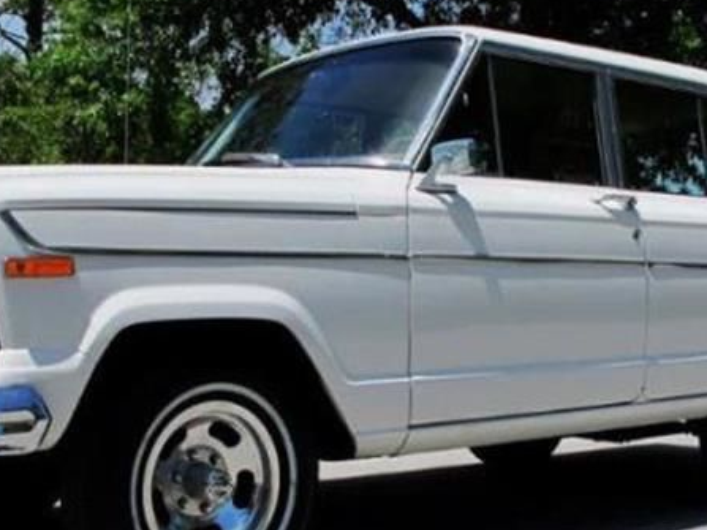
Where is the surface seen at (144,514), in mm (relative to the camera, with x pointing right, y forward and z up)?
(-697, 4322, -835)

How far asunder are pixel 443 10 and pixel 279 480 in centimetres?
979

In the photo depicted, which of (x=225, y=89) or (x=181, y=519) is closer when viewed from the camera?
(x=181, y=519)

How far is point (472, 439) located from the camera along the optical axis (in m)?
5.15

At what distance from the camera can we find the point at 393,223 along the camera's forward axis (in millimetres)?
4805

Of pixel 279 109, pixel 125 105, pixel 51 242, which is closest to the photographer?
pixel 51 242

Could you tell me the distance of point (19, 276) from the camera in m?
3.97

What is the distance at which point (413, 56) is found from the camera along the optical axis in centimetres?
543

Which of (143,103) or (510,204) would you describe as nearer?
(510,204)

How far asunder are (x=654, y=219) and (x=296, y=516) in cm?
227

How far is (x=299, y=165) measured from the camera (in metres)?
5.25

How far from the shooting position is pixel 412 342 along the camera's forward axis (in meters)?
4.86

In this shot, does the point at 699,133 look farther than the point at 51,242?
Yes

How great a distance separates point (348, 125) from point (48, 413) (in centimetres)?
196

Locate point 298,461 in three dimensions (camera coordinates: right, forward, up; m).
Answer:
(-0.20, 4.66, -0.71)

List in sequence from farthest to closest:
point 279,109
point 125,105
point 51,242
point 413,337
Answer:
point 125,105, point 279,109, point 413,337, point 51,242

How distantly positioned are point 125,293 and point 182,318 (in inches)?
8.0

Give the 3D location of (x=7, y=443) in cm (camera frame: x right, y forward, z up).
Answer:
(-105, 392, -54)

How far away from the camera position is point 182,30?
13564 mm

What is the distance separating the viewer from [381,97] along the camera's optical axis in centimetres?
536

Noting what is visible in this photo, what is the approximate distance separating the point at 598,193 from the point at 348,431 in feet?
5.66

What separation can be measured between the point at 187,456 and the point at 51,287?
0.84 meters

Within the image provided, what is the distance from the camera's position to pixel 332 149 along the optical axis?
17.4 ft
